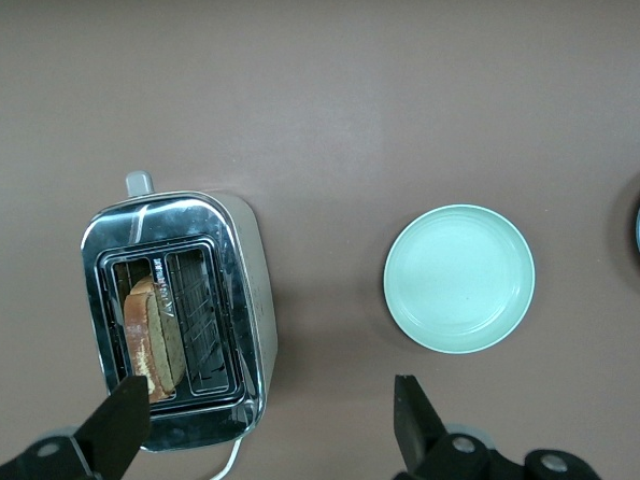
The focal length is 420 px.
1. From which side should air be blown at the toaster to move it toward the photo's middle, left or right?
Left
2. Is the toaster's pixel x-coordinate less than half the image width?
Yes
